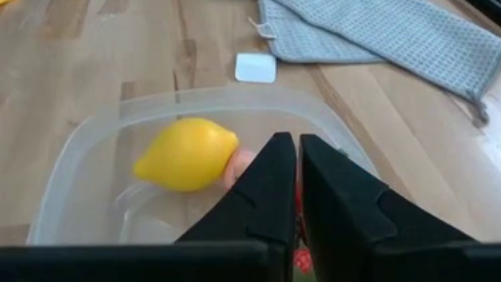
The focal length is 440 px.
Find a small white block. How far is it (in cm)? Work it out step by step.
Pixel: (257, 64)
Edge pixels: (235, 68), (275, 68)
Apparent size = 275 - 235 = 40 px
Actual size ~ 3.6 cm
Distance = focal length * actual size / apparent size = 440 * 3.6 / 40 = 39.6 cm
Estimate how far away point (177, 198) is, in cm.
27.4
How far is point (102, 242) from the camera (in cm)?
24.6
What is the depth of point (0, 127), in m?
0.32
